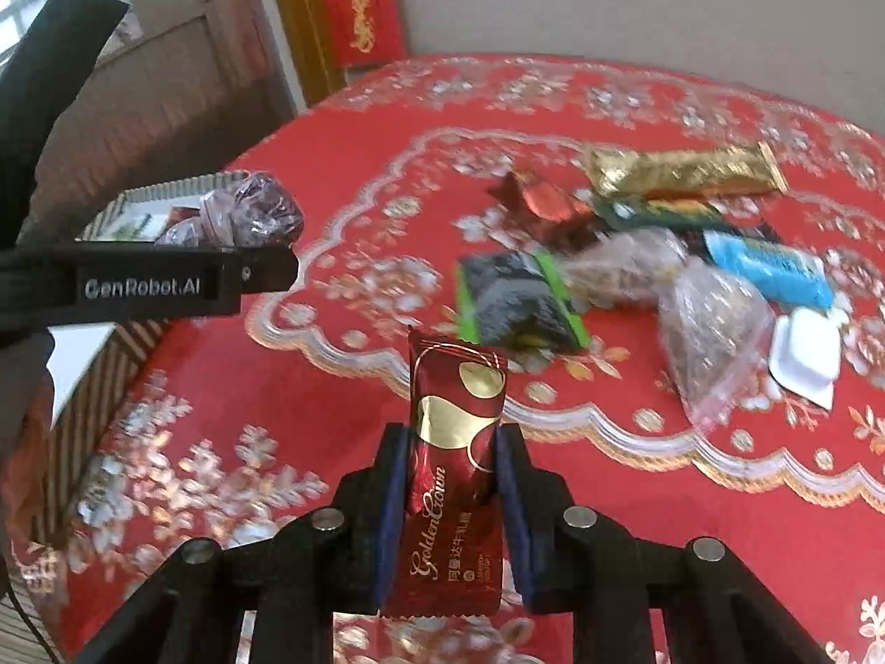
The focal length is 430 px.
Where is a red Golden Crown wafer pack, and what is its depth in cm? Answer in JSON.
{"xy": [450, 553], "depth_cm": 9.6}
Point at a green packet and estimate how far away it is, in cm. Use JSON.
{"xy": [513, 301], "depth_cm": 19.1}
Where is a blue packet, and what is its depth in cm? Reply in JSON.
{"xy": [788, 276], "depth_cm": 18.6}
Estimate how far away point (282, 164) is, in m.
0.408
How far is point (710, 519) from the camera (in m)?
0.139
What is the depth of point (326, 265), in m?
0.277
